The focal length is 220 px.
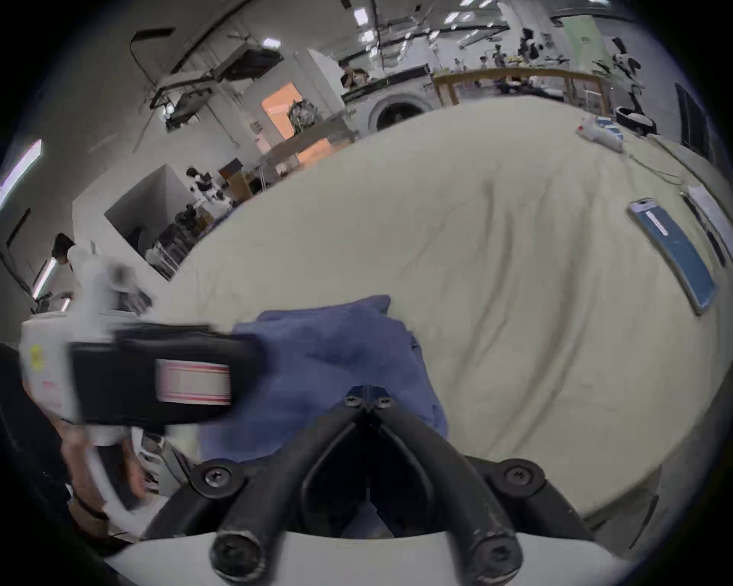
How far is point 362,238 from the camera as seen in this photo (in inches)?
10.89

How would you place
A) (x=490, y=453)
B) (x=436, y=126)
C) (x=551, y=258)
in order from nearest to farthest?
(x=490, y=453) → (x=551, y=258) → (x=436, y=126)

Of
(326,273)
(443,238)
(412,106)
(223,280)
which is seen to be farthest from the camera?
(412,106)

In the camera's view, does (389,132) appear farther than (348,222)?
Yes

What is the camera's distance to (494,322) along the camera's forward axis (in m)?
0.142

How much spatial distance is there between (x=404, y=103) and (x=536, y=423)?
1589 millimetres

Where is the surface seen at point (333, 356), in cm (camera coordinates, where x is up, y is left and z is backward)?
(-4.8, 2.6, -16.0)

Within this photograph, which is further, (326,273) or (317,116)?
(317,116)

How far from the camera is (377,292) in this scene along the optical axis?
0.211 meters

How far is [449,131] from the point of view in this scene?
1.422ft

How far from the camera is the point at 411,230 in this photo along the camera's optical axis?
9.63 inches

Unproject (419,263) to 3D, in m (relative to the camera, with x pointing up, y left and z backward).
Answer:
(0.030, -0.052, -0.208)

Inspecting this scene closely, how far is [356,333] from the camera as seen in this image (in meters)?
0.163

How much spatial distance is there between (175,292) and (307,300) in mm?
794

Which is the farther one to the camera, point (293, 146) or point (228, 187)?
point (228, 187)

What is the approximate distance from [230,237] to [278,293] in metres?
0.551

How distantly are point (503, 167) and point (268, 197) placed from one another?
848mm

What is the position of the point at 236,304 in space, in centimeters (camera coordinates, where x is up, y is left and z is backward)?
(-1.9, 22.3, -32.8)

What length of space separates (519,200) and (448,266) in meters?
0.128

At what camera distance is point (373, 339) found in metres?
0.159

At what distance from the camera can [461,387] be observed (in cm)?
12.8

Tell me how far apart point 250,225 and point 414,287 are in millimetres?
626

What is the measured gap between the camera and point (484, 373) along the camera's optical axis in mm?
126
